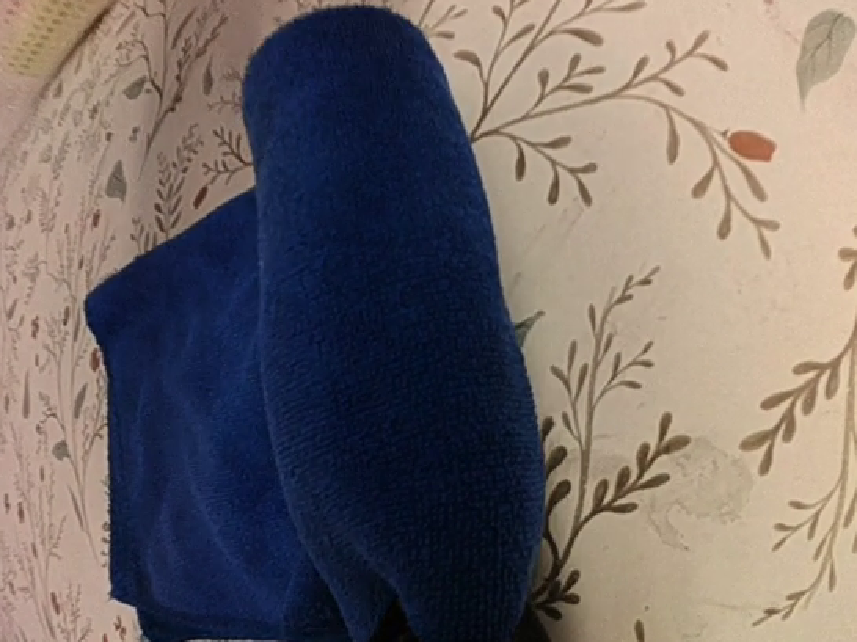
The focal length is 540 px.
Quick one: lateral offset from the jaws to the royal blue towel at <324, 405>? Answer in a sentence.
The horizontal offset in the image from the tool tip to the royal blue towel at <324, 405> is 21 mm to the left.
Report the distance the royal blue towel at <324, 405> lies ahead of the fingertips along the gripper's heading. Answer in a sentence.
For the fingertips to be even with the royal blue towel at <324, 405>, the arm must advance 6 mm.
Give the up/down error between the gripper's forward axis and the royal blue towel at <324, 405>, measured in the wrist camera view. Answer in a sentence.
Aligning the fingers with the royal blue towel at <324, 405>, as seen in the wrist camera, takes a vertical move of 43 mm up.
